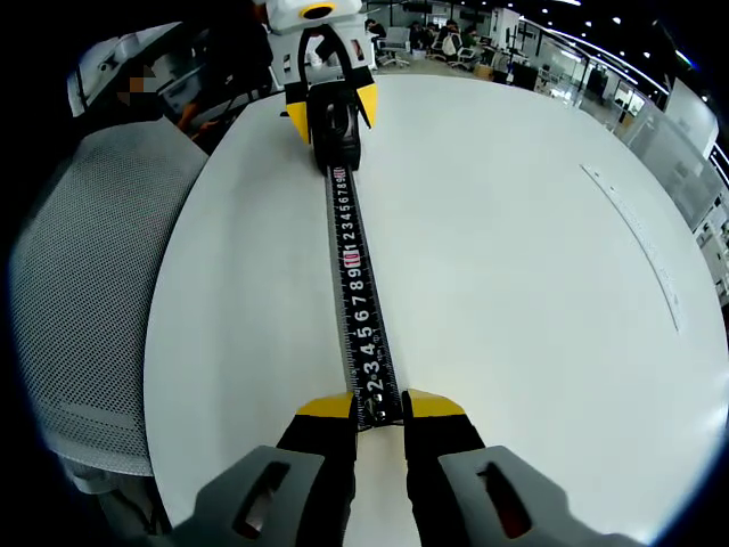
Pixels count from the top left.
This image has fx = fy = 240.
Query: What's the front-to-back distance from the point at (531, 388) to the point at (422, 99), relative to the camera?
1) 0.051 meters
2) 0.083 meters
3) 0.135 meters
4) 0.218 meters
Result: 4
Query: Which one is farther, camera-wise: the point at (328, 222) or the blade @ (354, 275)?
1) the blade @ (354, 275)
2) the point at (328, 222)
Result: 2
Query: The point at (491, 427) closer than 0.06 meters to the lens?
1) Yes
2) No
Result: 2
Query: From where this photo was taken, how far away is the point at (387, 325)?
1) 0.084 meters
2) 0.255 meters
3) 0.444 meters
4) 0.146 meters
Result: 4
